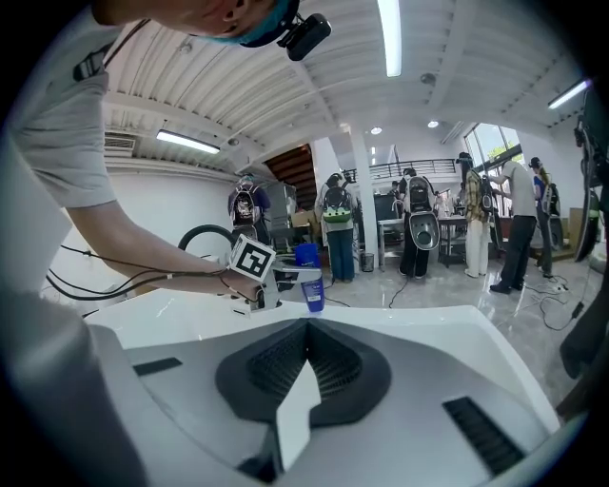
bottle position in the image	x=314, y=296
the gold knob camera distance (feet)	Not visible.
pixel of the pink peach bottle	No pink peach bottle visible.
